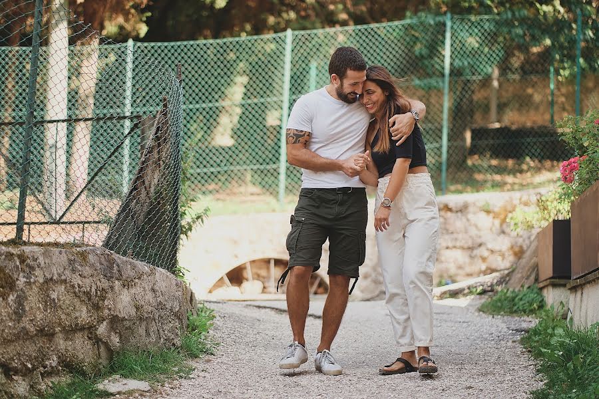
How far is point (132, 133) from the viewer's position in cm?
1009

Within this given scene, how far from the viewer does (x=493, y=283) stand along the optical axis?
16.2 metres

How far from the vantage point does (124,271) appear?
783 cm

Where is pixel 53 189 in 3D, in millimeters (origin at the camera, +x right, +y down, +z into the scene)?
(-1872, -73, 11344)

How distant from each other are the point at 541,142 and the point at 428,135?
305 cm

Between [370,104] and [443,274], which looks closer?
[370,104]

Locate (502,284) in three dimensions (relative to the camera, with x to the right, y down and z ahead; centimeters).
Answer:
(218, 91, 1603)

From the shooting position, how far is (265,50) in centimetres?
2002

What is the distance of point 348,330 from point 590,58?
814cm

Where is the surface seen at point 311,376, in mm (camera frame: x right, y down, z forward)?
(62, 938, 7910)

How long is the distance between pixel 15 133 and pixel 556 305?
6560mm

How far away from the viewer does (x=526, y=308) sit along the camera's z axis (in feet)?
43.1

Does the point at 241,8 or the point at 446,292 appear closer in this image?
the point at 446,292

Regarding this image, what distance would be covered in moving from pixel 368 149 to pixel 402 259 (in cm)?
68

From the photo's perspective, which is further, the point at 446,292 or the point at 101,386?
the point at 446,292

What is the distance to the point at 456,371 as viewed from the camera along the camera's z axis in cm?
800

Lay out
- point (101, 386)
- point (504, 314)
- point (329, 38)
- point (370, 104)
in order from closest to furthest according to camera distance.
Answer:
point (101, 386), point (370, 104), point (504, 314), point (329, 38)

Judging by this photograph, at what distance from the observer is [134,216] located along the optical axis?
922 cm

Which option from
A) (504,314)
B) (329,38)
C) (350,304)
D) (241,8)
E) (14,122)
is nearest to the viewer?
(14,122)

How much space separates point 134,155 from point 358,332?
12.4ft

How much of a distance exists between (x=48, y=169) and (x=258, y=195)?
9.14 m

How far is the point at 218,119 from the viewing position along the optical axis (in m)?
20.0

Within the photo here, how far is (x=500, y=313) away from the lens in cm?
1353
